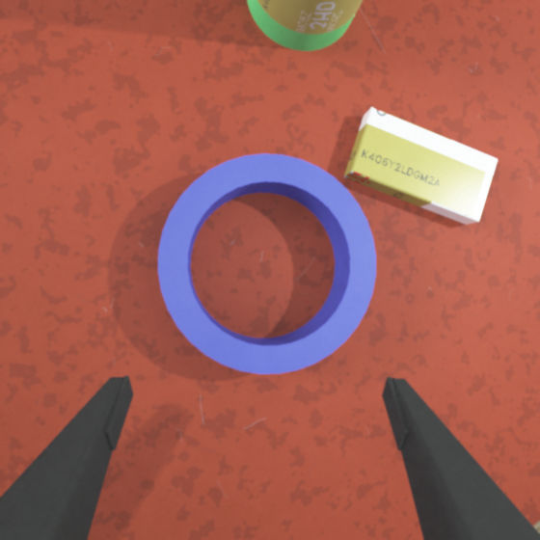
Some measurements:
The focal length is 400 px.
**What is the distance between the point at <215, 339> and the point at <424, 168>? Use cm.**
roughly 13.8 cm

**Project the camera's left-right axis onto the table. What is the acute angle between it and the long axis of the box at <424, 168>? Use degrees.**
roughly 19°

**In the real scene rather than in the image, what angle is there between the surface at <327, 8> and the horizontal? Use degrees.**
roughly 90°

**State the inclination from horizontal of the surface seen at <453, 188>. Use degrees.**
roughly 0°

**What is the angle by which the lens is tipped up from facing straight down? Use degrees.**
roughly 8°

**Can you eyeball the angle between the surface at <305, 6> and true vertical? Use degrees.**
roughly 0°

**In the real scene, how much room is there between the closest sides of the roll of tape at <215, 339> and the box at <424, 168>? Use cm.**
roughly 1.3 cm

